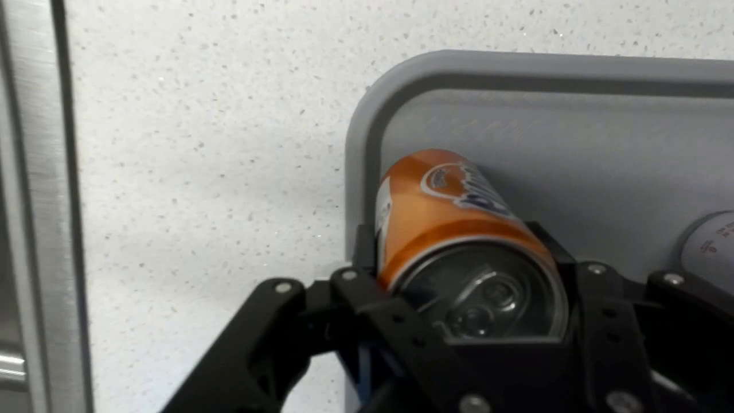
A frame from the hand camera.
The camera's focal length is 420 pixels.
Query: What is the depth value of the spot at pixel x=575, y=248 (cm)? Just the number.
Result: 26.9
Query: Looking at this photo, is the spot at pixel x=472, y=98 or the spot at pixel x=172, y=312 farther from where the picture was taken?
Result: spot at pixel x=172, y=312
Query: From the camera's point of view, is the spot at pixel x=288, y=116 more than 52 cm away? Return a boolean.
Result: False
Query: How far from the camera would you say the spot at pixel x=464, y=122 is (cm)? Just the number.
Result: 24.2
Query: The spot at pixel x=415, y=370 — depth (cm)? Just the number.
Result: 7.8
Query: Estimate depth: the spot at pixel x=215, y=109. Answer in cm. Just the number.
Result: 24.2
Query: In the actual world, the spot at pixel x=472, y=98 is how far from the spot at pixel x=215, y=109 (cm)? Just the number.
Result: 14.8
